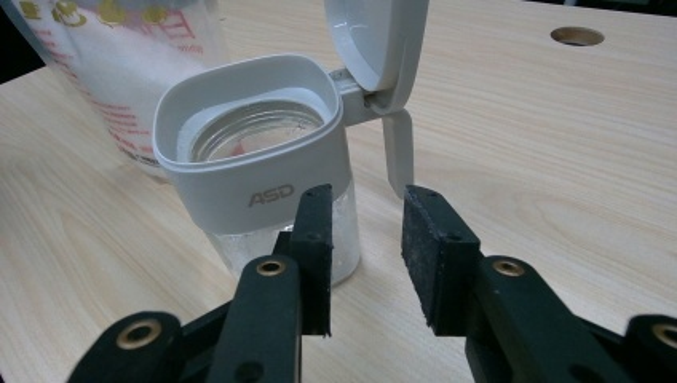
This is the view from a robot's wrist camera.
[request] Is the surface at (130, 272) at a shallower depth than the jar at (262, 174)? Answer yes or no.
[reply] No
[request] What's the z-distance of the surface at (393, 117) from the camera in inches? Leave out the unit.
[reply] 6.2
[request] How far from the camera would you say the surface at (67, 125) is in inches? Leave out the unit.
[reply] 13.6
